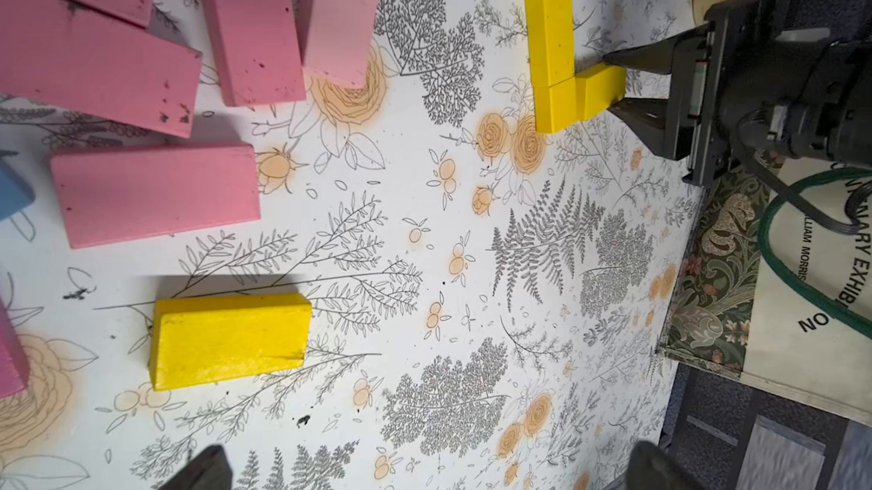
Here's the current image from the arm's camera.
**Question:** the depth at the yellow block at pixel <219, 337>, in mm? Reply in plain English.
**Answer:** The yellow block at pixel <219, 337> appears at a camera distance of 165 mm.

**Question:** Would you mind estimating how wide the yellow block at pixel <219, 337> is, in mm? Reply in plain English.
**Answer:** From the image, the width of the yellow block at pixel <219, 337> is estimated at 33 mm.

